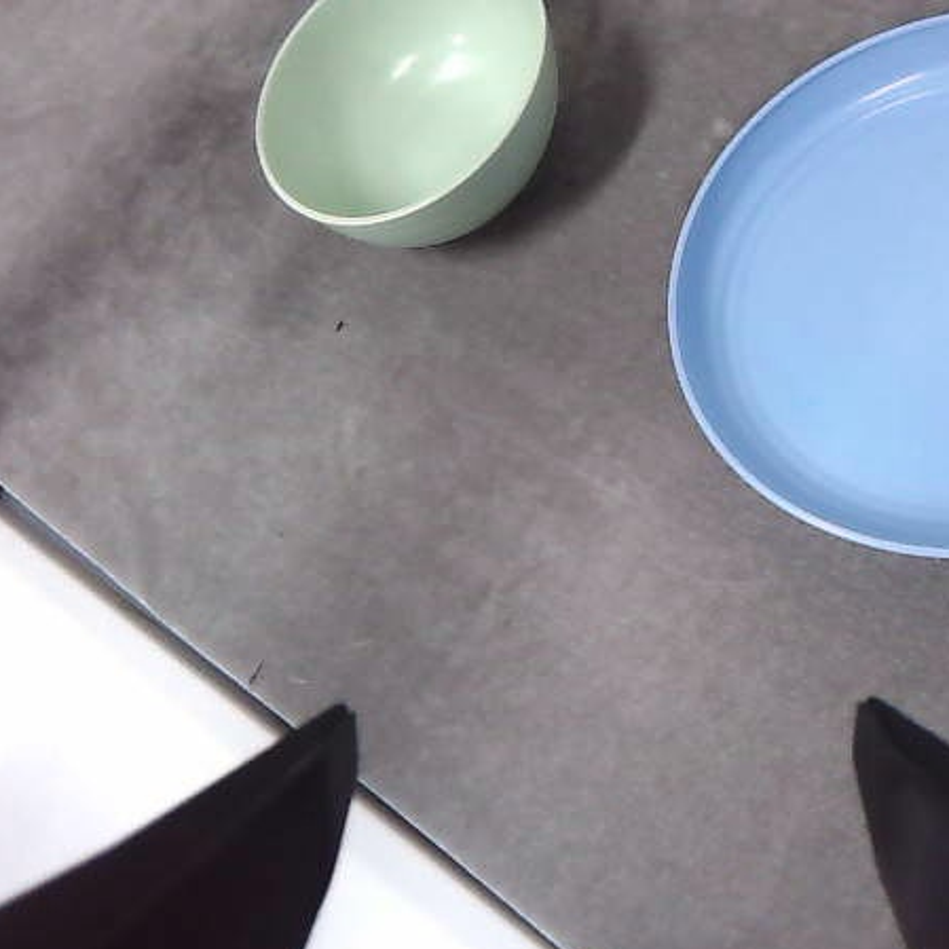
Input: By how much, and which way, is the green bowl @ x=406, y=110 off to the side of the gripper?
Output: left by 9.4 centimeters
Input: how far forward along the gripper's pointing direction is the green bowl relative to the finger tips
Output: approximately 38.6 centimeters
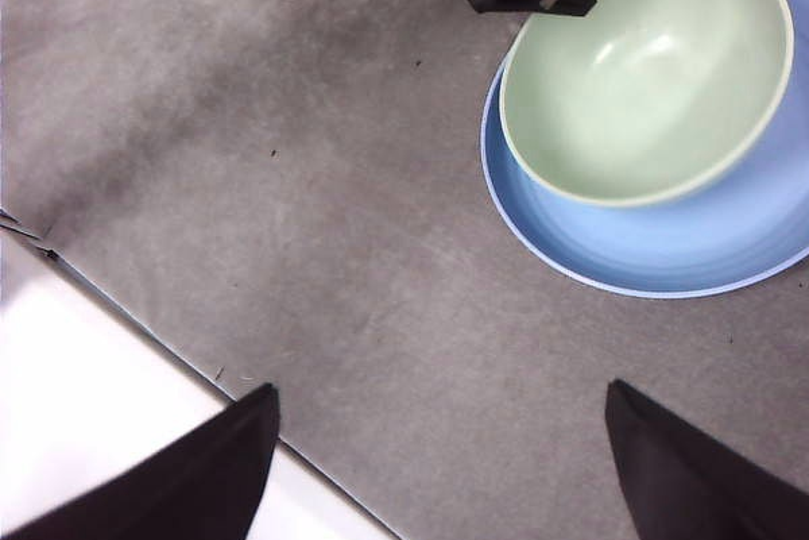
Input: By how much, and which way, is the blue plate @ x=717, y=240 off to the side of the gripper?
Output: right by 14.3 centimeters
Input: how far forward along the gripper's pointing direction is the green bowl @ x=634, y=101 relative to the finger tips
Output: approximately 25.7 centimeters
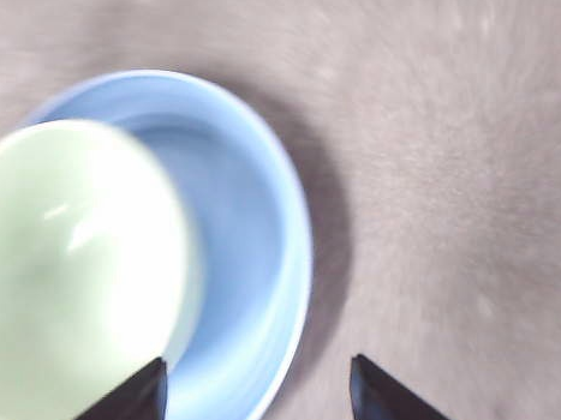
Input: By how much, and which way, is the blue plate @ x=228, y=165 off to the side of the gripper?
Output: left by 1.4 centimeters
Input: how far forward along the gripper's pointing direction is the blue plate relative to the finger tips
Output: approximately 15.0 centimeters
